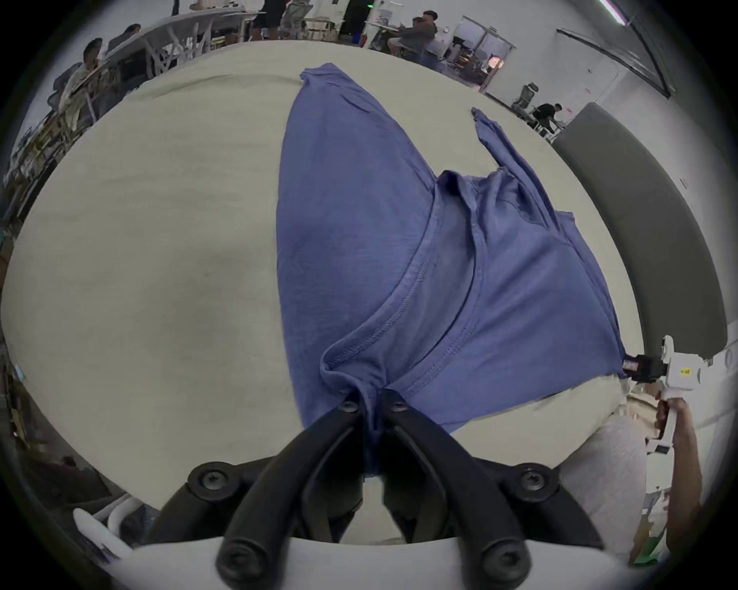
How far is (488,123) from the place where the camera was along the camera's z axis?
0.355 m

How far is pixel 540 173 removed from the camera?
38.2 cm

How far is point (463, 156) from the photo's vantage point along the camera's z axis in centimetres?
26.3

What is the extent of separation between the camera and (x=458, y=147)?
0.881 ft

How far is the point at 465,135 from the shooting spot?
302 mm

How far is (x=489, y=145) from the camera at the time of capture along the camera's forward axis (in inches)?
12.08

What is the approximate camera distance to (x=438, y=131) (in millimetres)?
270

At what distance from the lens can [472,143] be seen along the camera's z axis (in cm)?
29.7

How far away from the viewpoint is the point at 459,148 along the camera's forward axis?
269 millimetres
